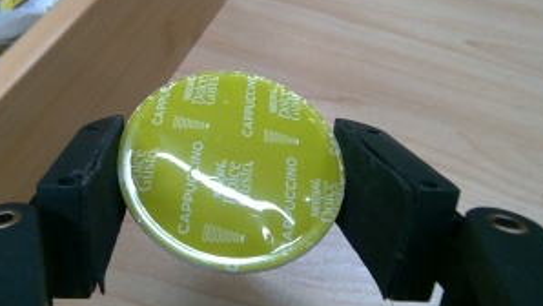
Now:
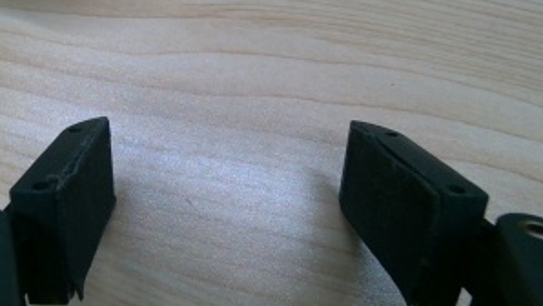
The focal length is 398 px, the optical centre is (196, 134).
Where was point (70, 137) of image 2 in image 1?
on the gripper
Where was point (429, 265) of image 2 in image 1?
on the gripper
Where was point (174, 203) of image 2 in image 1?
out of view
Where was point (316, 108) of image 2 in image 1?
out of view
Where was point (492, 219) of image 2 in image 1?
on the gripper
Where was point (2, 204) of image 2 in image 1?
on the gripper
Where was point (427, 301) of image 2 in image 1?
on the gripper
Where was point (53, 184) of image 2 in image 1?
on the gripper
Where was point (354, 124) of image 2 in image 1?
on the gripper
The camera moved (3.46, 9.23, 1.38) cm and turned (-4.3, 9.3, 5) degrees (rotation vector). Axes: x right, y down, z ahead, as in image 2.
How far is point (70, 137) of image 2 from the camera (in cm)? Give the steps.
Match in image 1: it moves with the camera, so can't triangulate
Depth by eye: about 7.7 cm
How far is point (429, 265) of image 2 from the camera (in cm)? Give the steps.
Match in image 1: it moves with the camera, so can't triangulate
Depth by eye: about 6.8 cm
